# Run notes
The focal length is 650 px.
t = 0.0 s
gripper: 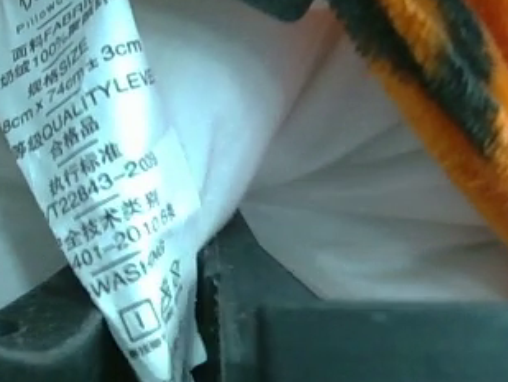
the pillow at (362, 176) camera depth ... 113 millimeters
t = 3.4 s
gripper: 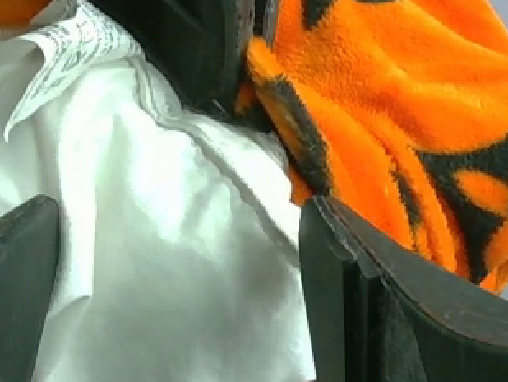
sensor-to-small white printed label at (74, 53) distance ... 151 millimeters
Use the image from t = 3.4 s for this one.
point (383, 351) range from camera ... 86 millimeters
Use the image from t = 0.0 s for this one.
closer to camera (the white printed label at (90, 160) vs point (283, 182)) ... The white printed label at (90, 160)
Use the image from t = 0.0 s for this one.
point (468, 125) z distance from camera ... 80 millimeters
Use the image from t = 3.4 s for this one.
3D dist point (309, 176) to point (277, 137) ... 15 millimeters
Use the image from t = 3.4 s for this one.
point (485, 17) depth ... 245 millimeters
